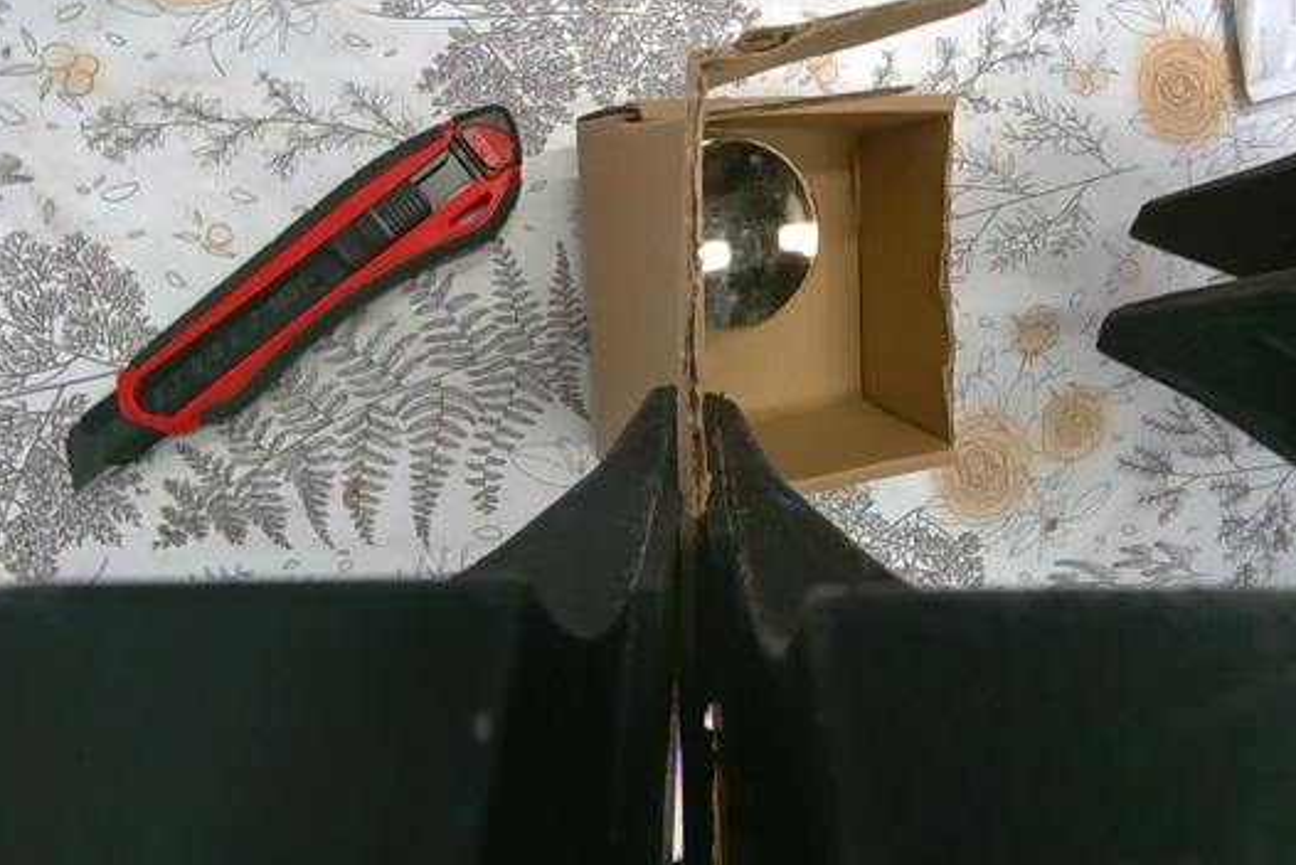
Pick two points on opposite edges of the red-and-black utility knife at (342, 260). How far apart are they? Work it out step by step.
Physical span ≈ 16.3 cm
Edge pixels: (67, 451), (517, 140)
Apparent span = √((517 - 67)² + (451 - 140)²) = 547 px
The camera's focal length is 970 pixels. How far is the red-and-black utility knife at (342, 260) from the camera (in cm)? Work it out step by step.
Distance from the camera = focal length × physical span / apparent span = 970 × 16.3 / 547 = 28.9 cm
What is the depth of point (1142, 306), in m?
0.246
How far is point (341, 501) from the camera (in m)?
0.312
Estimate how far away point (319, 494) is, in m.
0.311
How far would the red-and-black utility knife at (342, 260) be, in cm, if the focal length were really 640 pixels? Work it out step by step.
Distance from the camera = focal length × physical span / apparent span = 640 × 16.3 / 547 = 19.1 cm
